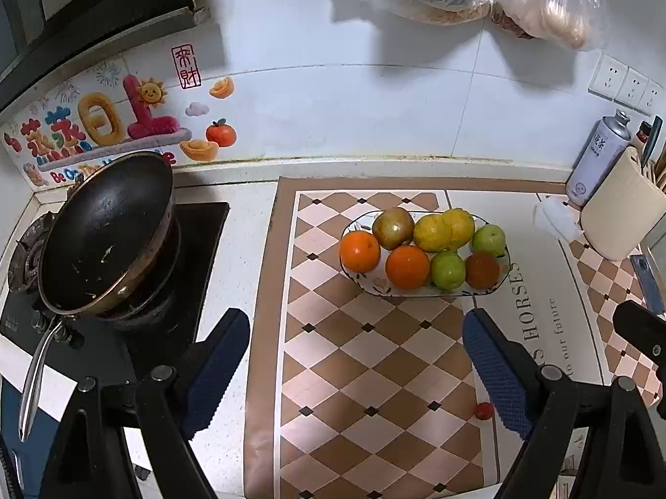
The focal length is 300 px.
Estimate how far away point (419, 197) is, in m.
0.560
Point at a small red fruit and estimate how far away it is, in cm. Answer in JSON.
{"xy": [218, 131], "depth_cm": 49.8}
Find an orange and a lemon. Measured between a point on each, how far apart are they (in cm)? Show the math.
Orange: pixel (407, 267), depth ≈ 40.4 cm
Lemon: pixel (431, 230), depth ≈ 40.9 cm
Gap in the image plane ≈ 6.2 cm
Depth gap = 40.9 - 40.4 = 0.5 cm
Total distance = √(gap in the image plane² + depth gap²) = √(6.2² + 0.5²) = 6.2 cm
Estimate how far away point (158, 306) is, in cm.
40.2
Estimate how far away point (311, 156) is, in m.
0.564
